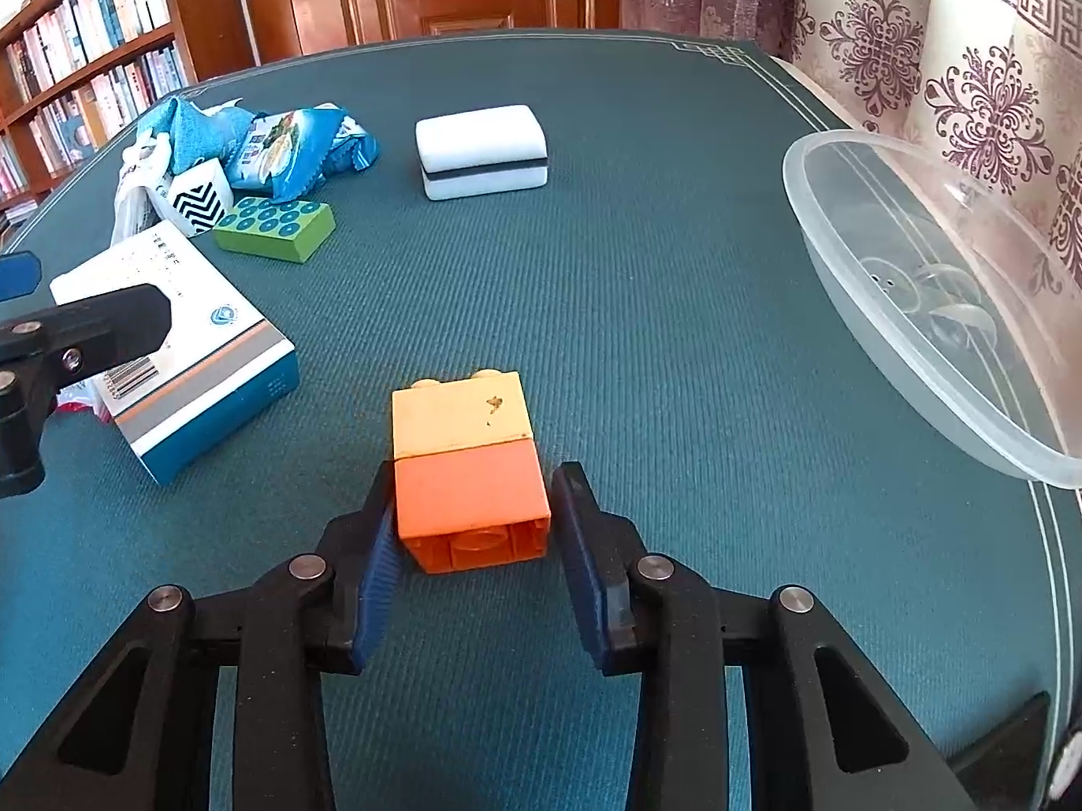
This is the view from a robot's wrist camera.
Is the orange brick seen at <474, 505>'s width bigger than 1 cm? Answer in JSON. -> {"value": true}
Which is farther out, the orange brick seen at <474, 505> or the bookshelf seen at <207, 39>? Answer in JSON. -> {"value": "bookshelf"}
